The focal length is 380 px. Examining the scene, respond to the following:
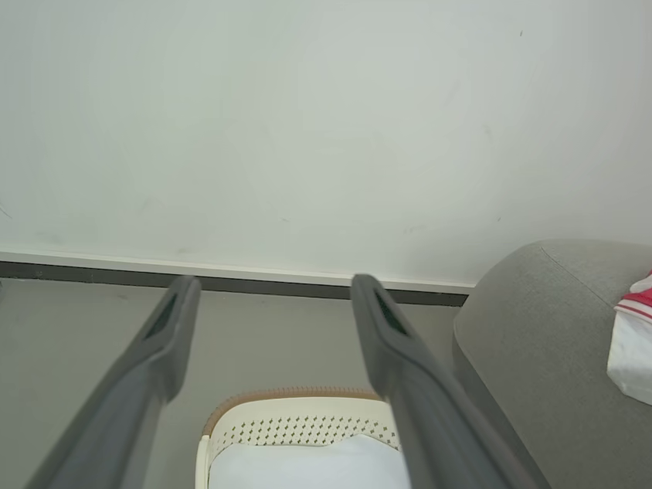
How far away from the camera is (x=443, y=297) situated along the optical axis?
3.287ft

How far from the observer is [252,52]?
1.986 feet

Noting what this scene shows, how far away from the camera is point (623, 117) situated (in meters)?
0.842

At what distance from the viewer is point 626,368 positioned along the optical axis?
458mm

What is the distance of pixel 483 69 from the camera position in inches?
28.29

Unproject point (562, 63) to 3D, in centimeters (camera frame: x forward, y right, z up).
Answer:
(74.8, 42.5, 32.8)

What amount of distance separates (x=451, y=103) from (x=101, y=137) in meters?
0.632

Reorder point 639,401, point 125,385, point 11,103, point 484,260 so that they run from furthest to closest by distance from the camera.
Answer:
point 484,260 → point 11,103 → point 639,401 → point 125,385

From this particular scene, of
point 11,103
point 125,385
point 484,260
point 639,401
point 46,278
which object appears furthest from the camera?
point 484,260

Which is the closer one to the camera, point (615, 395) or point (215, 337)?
point (615, 395)

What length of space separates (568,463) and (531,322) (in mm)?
189

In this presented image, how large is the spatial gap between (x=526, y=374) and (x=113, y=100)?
77.6 cm

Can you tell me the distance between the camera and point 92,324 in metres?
0.657

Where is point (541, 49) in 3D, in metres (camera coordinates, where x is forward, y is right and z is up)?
(0.724, 0.377, 0.344)

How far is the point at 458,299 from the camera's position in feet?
3.330

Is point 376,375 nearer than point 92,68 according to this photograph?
Yes

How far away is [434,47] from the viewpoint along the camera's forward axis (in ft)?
2.217

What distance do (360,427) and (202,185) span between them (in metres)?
0.496

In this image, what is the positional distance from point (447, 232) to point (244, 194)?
0.468m

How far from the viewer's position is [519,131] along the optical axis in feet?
2.639

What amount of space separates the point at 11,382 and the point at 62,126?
43.2 centimetres

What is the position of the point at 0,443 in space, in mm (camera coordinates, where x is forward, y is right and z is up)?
(441, -451, -280)
